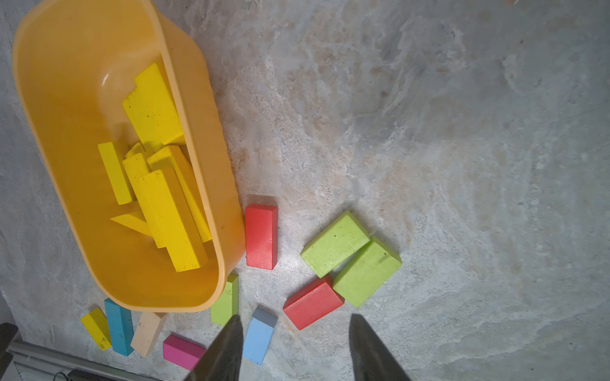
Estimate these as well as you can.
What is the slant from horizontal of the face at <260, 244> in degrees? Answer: Approximately 1°
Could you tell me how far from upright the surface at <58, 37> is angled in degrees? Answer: Approximately 7°
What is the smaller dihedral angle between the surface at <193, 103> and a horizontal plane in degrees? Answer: Approximately 79°
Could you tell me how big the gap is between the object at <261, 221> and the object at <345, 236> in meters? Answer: Approximately 0.027 meters
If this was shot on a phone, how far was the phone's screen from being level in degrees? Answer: Approximately 18°
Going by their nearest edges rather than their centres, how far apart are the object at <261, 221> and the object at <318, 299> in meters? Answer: Approximately 0.034 meters
